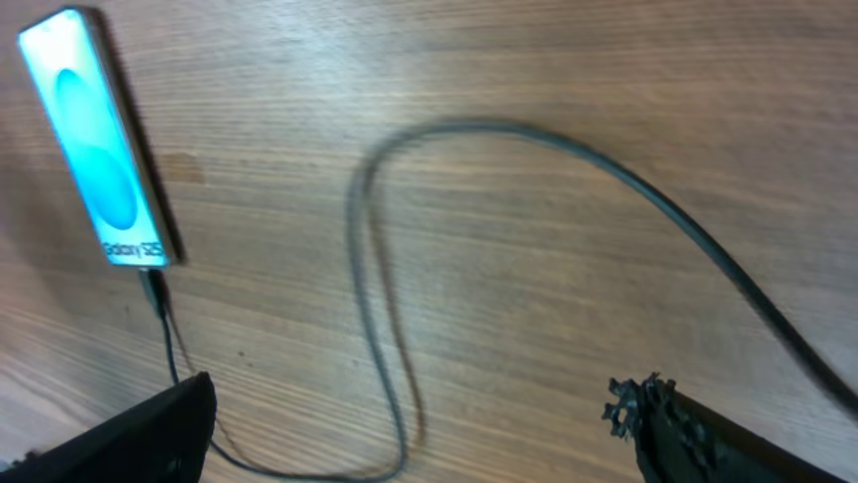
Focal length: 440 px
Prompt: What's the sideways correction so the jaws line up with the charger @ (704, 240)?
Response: Right: 3.7 inches.

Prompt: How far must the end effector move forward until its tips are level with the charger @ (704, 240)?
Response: 2.5 inches.

